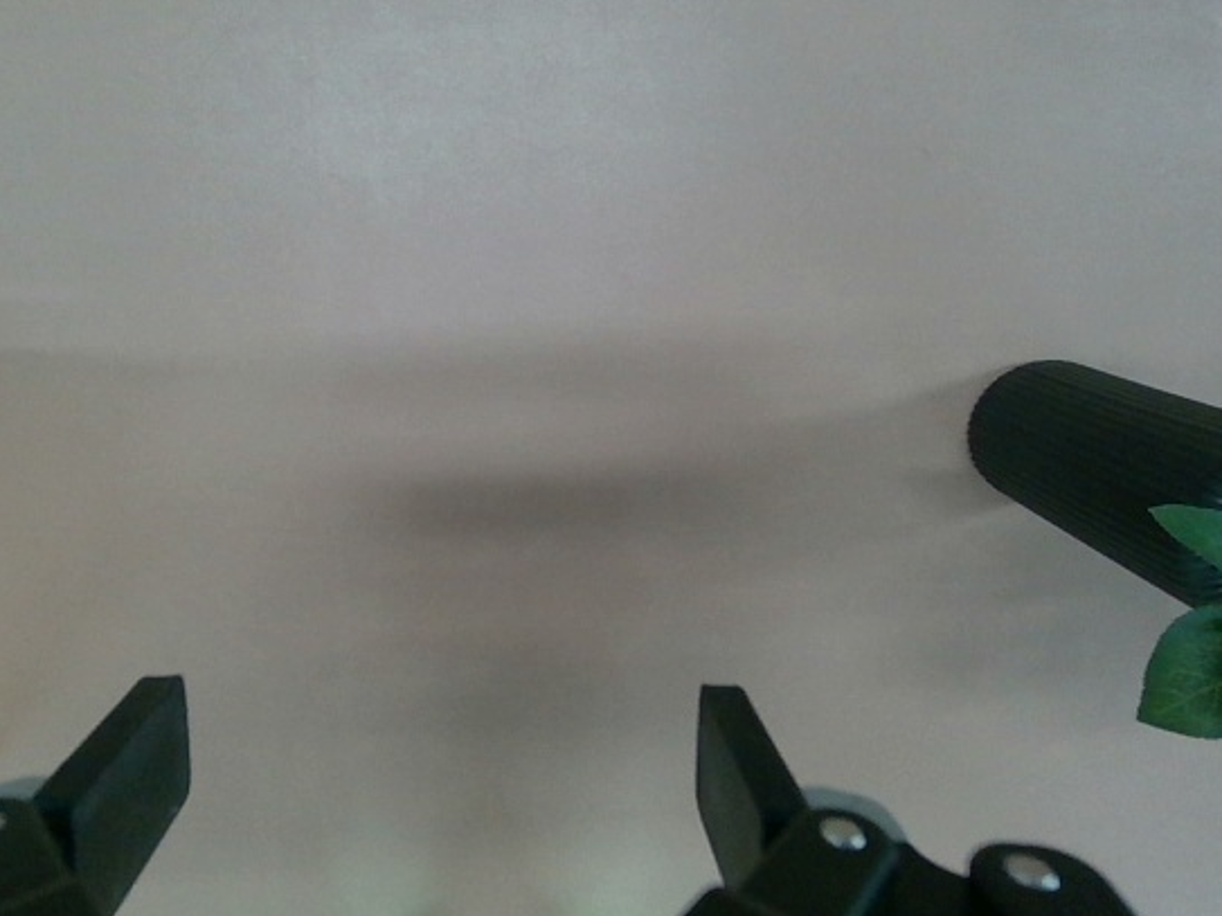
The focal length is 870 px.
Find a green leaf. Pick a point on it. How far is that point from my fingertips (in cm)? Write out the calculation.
Where the fingertips would meet: pixel (450, 701), depth ≈ 16.4 cm
Green leaf: pixel (1184, 671), depth ≈ 34.4 cm
Ahead = object depth - fingertip depth = 34.4 - 16.4 = 18.0 cm
Right of the fingertips ≈ 28.1 cm
Down from the fingertips ≈ 5.5 cm
Total distance = √(ahead² + right² + down²) = √(18.0² + 28.1² + 5.5²) = 33.8 cm
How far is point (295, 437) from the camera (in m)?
0.560
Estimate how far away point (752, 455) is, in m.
0.565
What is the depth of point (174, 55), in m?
0.514
